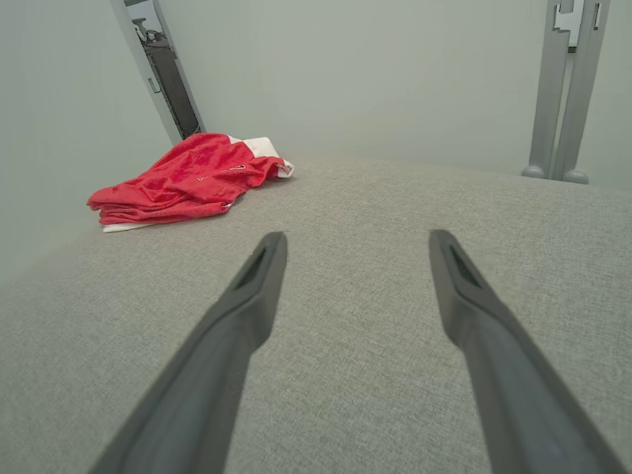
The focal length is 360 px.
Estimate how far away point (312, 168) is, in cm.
48.8
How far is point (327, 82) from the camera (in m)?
0.808
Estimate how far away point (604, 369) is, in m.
0.187
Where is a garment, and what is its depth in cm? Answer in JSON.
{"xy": [195, 162], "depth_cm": 51.6}
